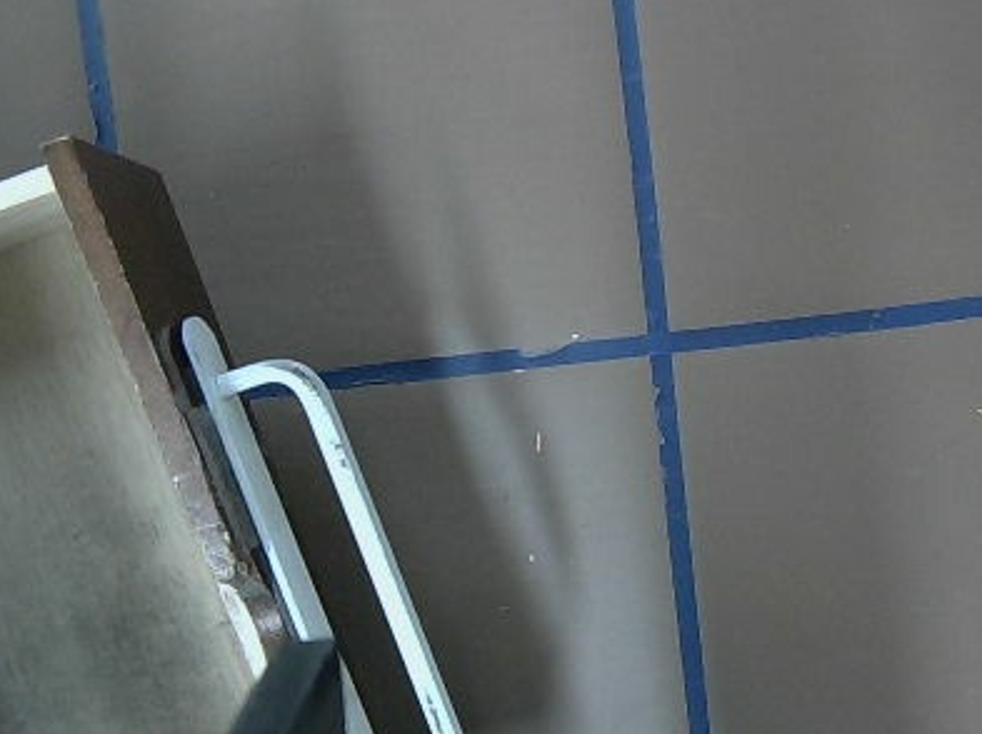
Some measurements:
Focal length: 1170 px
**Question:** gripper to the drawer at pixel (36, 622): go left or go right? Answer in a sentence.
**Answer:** Relative to my fingers, the drawer is on my left.

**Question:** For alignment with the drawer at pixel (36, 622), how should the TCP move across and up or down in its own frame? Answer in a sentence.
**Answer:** The alignment correction needed for the drawer at pixel (36, 622) in the tool frame is 220 mm left and 99 mm down.

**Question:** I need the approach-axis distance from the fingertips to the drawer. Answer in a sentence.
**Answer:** Only counting the approach direction, the drawer is forward of the fingertip plane by 235 mm.

